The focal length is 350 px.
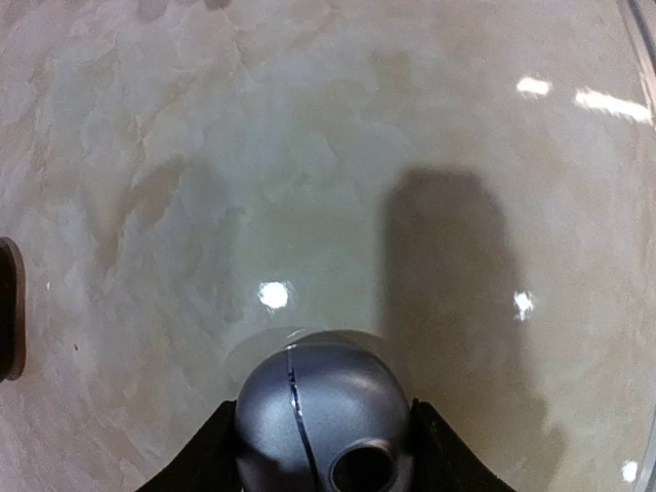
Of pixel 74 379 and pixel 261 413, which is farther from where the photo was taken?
pixel 74 379

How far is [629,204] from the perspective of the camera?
0.10m

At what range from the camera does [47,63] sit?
0.12 m

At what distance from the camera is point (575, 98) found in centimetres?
10.0

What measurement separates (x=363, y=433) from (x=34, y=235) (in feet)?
0.48

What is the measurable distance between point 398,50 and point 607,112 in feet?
0.28

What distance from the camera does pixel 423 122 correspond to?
0.10m

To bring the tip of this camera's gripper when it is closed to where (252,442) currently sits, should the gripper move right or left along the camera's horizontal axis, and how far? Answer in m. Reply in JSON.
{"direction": "left", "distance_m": 0.017}

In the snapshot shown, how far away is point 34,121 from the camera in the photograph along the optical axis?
0.12m

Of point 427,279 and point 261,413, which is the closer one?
point 261,413

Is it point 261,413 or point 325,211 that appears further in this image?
point 325,211

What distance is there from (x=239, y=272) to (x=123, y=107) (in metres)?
0.08

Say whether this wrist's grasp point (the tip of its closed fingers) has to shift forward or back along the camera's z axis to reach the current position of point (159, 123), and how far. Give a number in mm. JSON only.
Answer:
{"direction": "forward", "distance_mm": 19}

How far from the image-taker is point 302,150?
10.6cm

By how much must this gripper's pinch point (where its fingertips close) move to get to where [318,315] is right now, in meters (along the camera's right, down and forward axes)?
(-0.002, -0.031, 0.009)

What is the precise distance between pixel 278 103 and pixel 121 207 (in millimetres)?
66

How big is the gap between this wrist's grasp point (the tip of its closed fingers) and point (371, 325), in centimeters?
3.2

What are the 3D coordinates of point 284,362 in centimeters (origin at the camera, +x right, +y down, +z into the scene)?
(-1.0, 2.9, 7.9)

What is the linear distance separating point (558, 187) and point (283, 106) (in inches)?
3.78

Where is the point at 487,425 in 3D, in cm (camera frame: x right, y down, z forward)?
(5.3, 6.0, 9.4)

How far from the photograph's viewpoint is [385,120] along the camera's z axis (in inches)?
4.14

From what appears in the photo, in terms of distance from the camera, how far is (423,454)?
0.248 ft

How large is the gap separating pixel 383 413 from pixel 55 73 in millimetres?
194

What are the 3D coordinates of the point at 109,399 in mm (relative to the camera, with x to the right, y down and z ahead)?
(-81, 59, 105)

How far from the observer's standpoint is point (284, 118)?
0.11 metres
